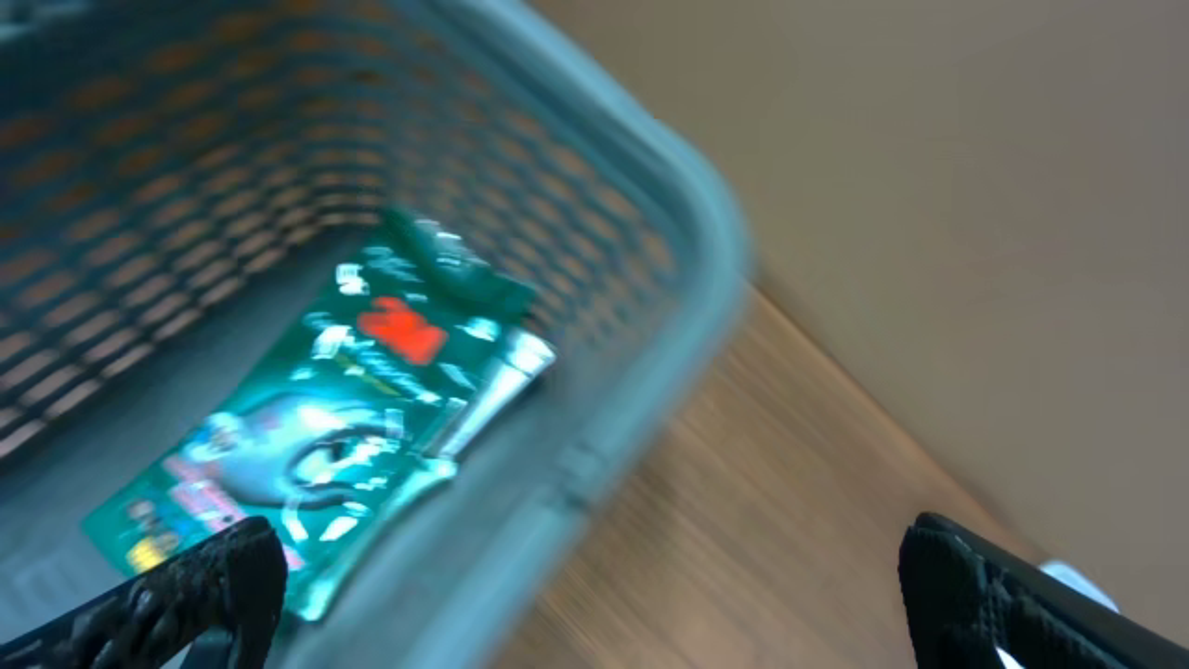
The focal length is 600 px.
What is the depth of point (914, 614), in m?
0.089
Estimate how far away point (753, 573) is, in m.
0.526
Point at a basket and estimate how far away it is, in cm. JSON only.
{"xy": [225, 123], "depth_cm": 32.8}
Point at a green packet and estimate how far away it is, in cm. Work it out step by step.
Position in the image: (337, 435)
Endpoints: (257, 362), (403, 508)
Size in the image = sqrt((403 - 257)**2 + (508 - 362)**2) = 206 px
Physical size ~ 13.8 cm
Depth = focal length * physical size / size in the image = 600 * 13.8 / 206 = 40.2 cm
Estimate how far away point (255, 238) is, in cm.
41.2
